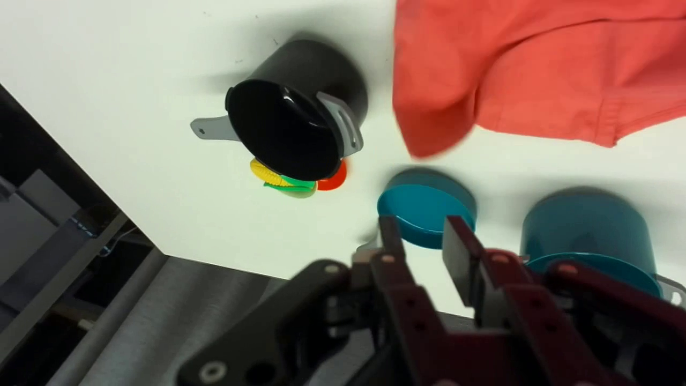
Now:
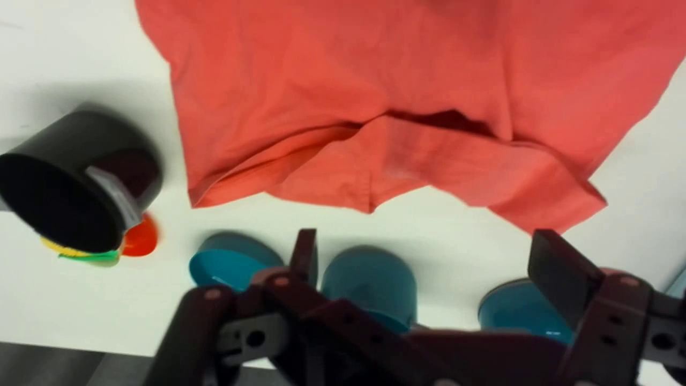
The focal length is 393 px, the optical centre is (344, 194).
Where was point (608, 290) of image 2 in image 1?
on the gripper
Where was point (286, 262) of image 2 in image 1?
[478, 203]
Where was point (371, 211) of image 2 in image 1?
[613, 144]
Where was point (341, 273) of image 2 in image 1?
[553, 218]
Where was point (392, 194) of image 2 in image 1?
[646, 124]
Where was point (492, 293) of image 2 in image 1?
out of view
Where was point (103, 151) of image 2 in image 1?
[326, 77]
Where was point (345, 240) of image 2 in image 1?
[561, 180]
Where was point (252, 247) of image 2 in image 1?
[446, 184]
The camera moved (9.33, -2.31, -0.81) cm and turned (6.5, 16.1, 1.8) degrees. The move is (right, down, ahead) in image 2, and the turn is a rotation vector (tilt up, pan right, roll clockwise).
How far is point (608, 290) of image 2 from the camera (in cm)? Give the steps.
In image 1: it moves with the camera, so can't triangulate
Depth ≈ 11.0 cm
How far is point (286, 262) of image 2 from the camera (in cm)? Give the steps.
In image 1: (478, 203)
Lens distortion: small
Corrected for the turn = (478, 203) rotated by (-6.5, -16.1, -1.8) degrees = (364, 244)
Disparity in x = 364 − 286 = 78 px
Pixels from centre = 364 − 344 = 20 px
Depth = (focal length × move right − pixels from centre × move ahead) / disparity = (393 × 9.33 − 20 × (-0.81)) / 78 = (3666.69 − (-16.2)) / 78 = 3682.89 / 78 = 47.2 cm
